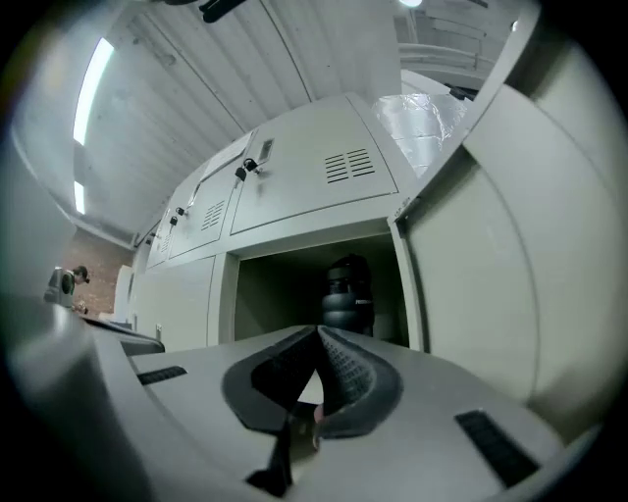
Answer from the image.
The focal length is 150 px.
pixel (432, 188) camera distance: 9.3 cm
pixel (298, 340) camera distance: 8.6 cm
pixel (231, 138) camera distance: 130.2 cm
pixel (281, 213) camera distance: 21.0 cm
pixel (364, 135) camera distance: 21.4 cm
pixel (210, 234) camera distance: 26.5 cm
